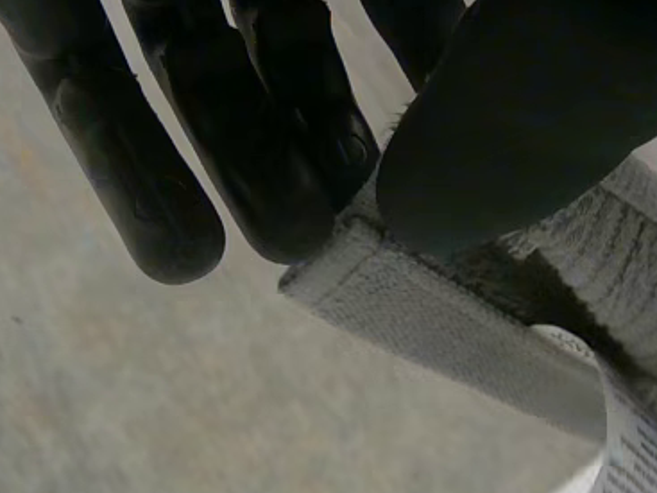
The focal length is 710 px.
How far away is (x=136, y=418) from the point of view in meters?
0.717

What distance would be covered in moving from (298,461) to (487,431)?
201 millimetres

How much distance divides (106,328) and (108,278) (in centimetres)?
5.1

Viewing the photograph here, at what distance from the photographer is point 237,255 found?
2.421 ft

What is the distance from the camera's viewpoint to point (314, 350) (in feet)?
2.395

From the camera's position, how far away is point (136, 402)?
719 mm

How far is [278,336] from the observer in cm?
73.0

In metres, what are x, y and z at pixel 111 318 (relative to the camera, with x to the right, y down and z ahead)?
(-0.220, 0.074, 0.727)

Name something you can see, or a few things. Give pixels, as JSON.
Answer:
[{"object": "white label", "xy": [636, 490]}, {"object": "towel", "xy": [421, 300]}]

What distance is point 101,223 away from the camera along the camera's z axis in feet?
2.413

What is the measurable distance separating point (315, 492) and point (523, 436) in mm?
225

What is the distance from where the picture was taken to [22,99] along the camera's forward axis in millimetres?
742

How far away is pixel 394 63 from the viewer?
769 mm

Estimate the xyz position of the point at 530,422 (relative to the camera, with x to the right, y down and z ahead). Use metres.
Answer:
(0.214, 0.186, 0.728)

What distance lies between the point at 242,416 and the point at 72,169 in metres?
0.308
